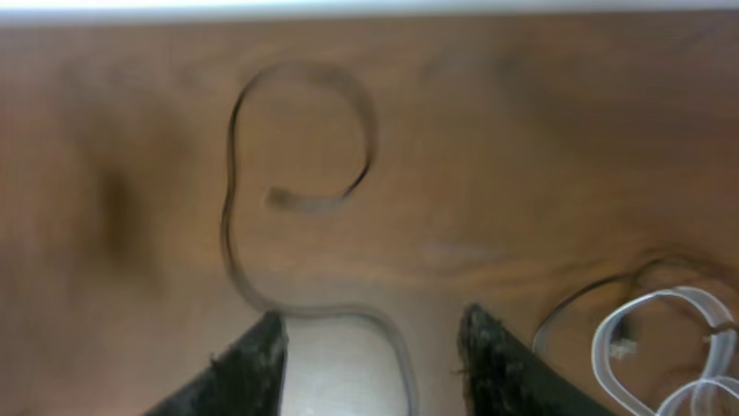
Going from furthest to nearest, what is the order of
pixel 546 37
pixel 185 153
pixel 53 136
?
pixel 53 136, pixel 185 153, pixel 546 37

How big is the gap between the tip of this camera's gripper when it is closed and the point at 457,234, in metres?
0.335

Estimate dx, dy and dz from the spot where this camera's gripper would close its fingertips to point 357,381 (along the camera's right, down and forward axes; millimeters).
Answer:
(-9, 154, 307)

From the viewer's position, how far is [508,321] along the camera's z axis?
389mm

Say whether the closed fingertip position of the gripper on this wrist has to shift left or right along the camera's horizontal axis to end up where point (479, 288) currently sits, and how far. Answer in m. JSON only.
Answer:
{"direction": "right", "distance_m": 0.121}

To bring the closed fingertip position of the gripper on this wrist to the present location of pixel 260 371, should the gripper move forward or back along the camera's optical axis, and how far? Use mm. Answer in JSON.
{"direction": "back", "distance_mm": 27}

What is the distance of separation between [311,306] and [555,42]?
0.420m

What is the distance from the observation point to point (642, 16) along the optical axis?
0.427 metres

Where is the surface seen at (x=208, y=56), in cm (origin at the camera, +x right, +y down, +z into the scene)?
(-21.7, -20.7, 51.2)

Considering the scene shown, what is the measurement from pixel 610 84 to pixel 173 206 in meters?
0.542

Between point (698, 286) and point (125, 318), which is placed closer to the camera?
point (698, 286)

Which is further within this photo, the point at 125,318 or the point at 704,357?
the point at 125,318

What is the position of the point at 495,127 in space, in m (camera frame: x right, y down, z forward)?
(0.149, -0.090, 0.430)

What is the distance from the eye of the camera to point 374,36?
1.567 feet

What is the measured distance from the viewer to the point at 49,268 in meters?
0.491

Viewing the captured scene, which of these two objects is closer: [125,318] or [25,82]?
[125,318]

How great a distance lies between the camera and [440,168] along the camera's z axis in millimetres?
431

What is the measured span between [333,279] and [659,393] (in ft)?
1.116

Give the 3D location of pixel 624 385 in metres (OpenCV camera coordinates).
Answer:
(0.251, 0.174, 0.361)

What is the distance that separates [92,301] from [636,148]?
0.668 metres

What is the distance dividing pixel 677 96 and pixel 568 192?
0.159 meters

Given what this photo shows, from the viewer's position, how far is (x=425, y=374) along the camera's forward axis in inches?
15.42

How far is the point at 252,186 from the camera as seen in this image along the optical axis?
0.464 m

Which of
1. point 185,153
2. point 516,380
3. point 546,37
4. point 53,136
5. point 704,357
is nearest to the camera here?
point 516,380

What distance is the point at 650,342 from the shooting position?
0.364m

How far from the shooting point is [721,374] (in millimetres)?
350

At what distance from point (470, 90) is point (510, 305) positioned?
0.814 feet
